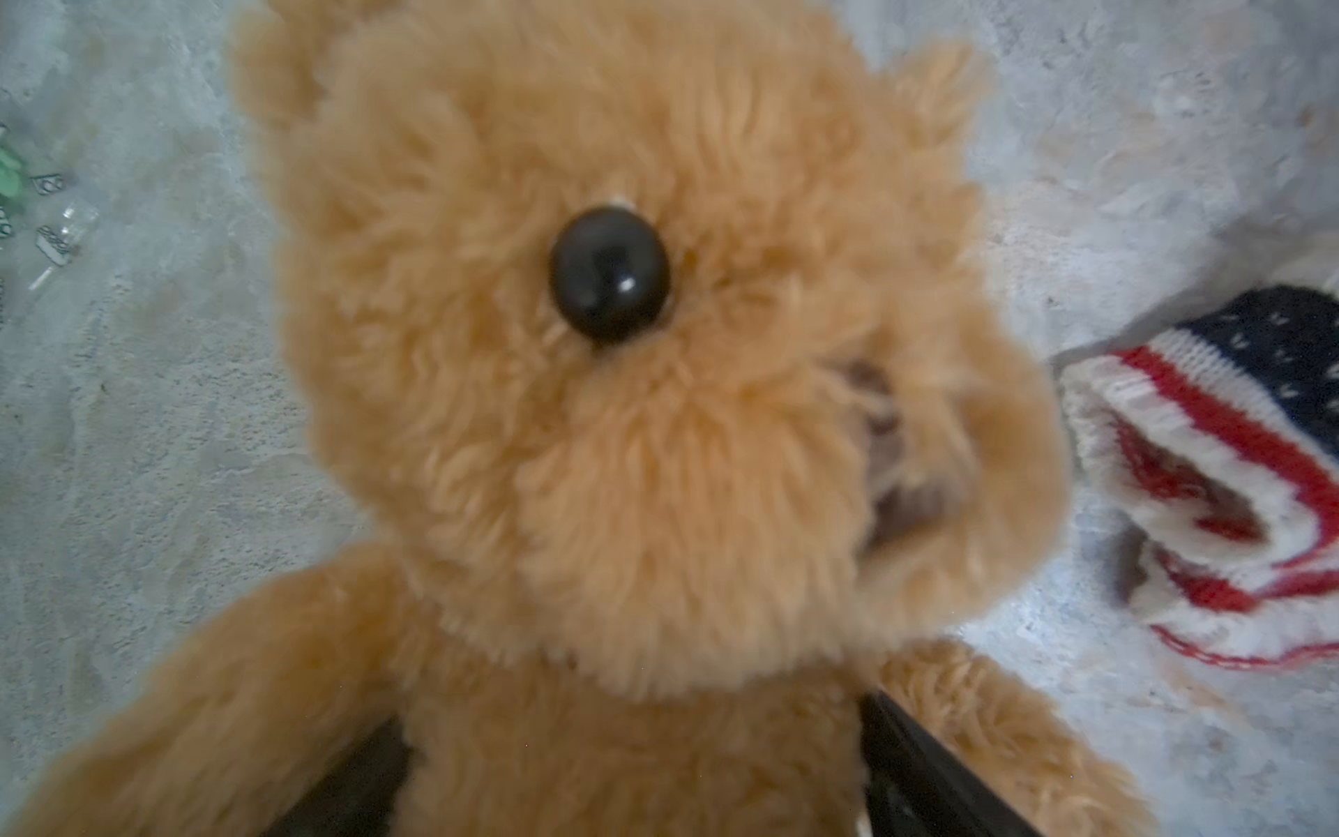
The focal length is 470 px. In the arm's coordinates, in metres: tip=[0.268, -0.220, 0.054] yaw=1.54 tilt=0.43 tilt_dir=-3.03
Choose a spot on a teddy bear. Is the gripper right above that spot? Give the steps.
Teddy bear: at (685, 425)
Going straight down, the gripper lands at: (652, 614)
Offset right in the image ≈ 0.007 m
Offset up in the image ≈ 0.054 m
Image right, in the arm's axes = (cos(yaw), sin(yaw)) = (cos(1.54), sin(1.54)) = (0.031, 1.000)
Image up, in the arm's axes = (-sin(yaw), cos(yaw)) = (-1.000, 0.031)
Move = offset right × image right + offset up × image up = 0.007 × (0.031, 1.000) + 0.054 × (-1.000, 0.031) = (-0.054, 0.009) m
Target = tip + move = (0.268, -0.220) + (-0.054, 0.009) = (0.214, -0.211) m
Length of the move = √((-0.054)² + 0.009²) = 0.055 m
Lined up (within 0.02 m)? 0.055 ≥ 0.02, so no
